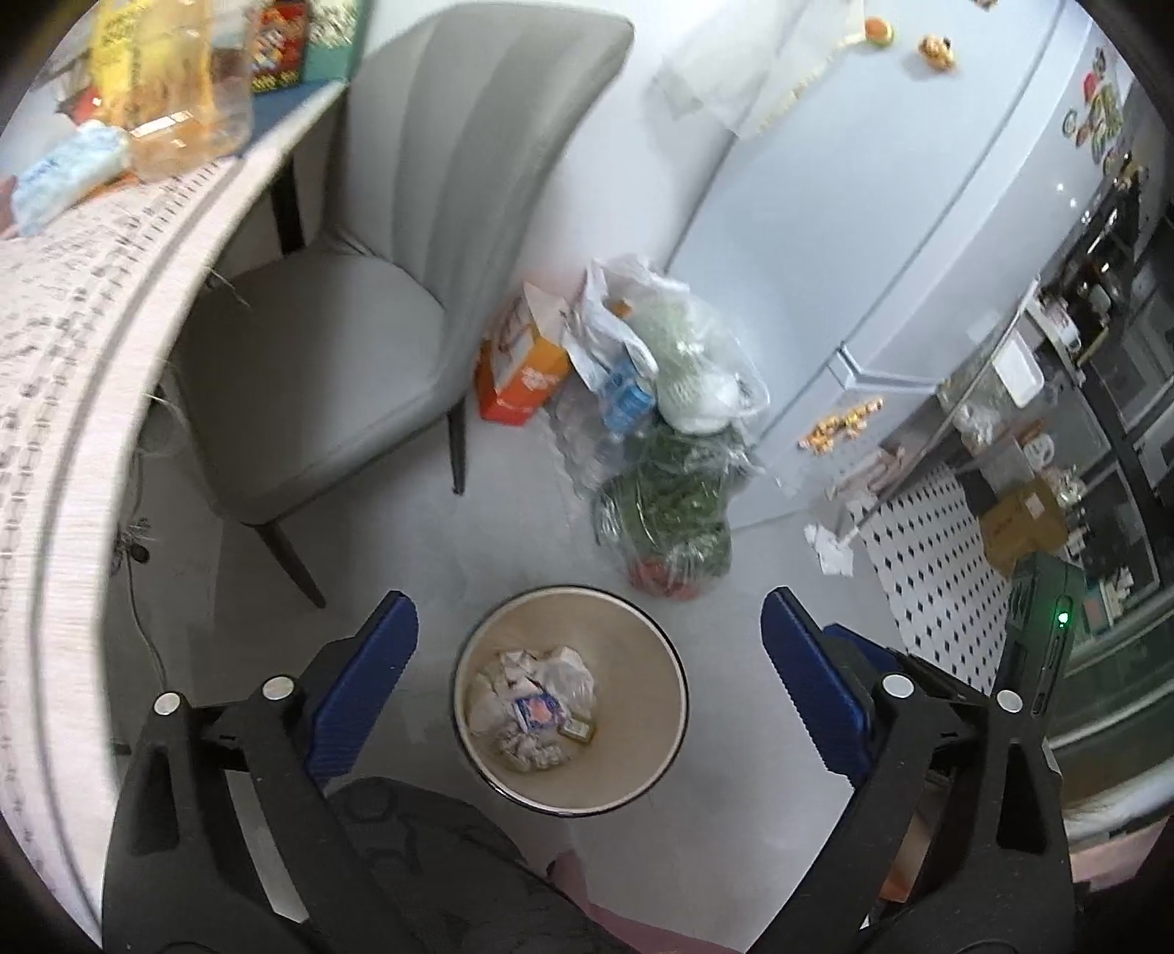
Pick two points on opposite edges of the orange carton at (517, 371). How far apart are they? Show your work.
Real span ≈ 32.6 cm
Edge pixels: (488, 419), (562, 299)
Span in the image = √((562 − 488)² + (419 − 299)²) = 141 px
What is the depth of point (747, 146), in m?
0.673
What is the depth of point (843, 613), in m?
1.087
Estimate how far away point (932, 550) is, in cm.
138.6
